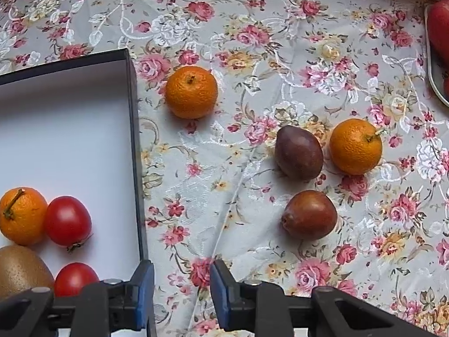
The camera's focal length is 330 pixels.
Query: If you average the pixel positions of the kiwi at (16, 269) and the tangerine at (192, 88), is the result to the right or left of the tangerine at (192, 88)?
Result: Left
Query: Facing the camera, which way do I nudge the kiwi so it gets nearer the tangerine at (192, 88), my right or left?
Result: Left
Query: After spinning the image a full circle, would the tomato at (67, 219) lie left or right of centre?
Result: Left
